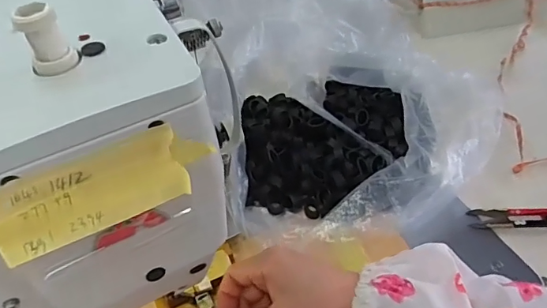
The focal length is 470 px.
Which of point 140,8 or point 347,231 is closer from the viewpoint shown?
point 140,8

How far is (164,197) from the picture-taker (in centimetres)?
22.4

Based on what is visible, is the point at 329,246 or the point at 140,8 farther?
the point at 329,246

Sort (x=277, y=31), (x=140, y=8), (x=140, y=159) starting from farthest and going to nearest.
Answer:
(x=277, y=31) > (x=140, y=8) > (x=140, y=159)

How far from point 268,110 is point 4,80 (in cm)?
31.8

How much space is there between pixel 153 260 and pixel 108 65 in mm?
113

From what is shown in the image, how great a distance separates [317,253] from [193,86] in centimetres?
26.2

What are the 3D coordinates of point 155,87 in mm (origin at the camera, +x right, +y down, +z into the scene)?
(-51, -29, 202)

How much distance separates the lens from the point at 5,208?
19.7 centimetres

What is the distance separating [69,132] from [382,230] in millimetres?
303

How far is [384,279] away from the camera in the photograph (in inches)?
12.77

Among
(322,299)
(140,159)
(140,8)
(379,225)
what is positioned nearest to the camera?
(140,159)

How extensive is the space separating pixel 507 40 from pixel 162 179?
565 millimetres

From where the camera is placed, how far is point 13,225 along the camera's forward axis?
202 millimetres

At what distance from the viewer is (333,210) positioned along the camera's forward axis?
43.8 centimetres

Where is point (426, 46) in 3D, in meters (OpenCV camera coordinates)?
(0.221, -0.155, 0.648)

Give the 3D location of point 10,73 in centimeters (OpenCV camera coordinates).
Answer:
(-12.1, -3.8, 22.0)

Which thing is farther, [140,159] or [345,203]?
[345,203]

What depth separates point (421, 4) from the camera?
62.9 centimetres

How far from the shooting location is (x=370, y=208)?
0.426 meters

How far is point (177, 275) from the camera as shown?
0.958 feet

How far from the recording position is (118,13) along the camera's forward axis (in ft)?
0.820

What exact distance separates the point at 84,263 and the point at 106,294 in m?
0.038
